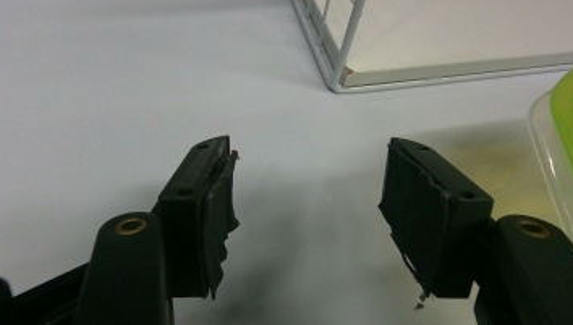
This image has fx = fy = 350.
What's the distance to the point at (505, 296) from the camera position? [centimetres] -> Roughly 6.5 cm.
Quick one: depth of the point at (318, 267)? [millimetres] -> Roughly 130 mm.
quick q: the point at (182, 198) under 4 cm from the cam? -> No.
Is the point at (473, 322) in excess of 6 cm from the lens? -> Yes.
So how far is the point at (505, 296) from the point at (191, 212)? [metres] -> Roughly 0.061 m.
